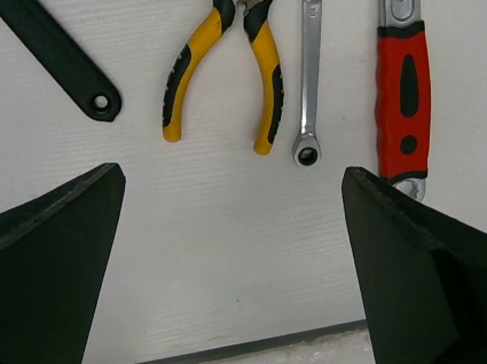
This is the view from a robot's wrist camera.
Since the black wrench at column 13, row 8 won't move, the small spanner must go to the left in the image to meet it.
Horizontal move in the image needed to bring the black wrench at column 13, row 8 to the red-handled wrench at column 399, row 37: right.
